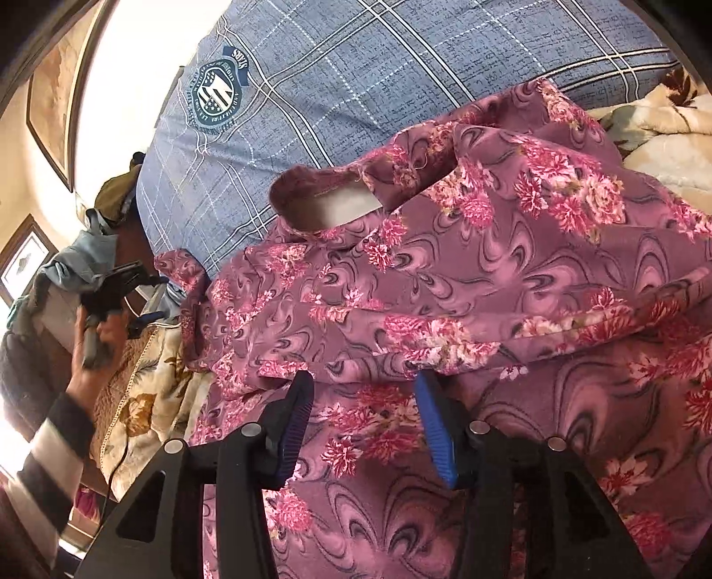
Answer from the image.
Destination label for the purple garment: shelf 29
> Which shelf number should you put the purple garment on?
You should put it on shelf 29.
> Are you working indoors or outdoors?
You are working indoors, in a room.
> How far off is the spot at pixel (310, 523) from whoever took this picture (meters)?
About 0.103 meters
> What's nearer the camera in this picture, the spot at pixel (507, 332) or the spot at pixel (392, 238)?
The spot at pixel (507, 332)
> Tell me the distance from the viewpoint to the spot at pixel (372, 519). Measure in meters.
About 0.087 meters
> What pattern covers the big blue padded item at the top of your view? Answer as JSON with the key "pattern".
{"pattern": "plaid"}
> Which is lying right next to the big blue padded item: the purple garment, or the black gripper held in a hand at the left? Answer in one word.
Garment
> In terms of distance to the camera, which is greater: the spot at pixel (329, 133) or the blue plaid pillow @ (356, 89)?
The spot at pixel (329, 133)
